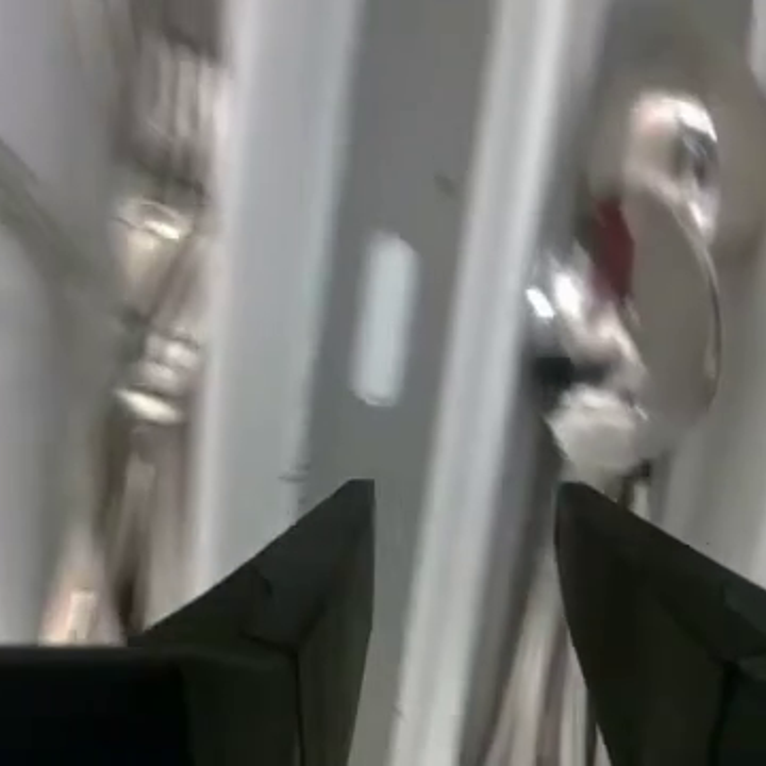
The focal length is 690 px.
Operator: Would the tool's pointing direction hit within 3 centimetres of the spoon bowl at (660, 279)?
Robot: No.
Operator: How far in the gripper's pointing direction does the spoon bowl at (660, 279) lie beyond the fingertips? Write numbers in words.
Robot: Three centimetres.
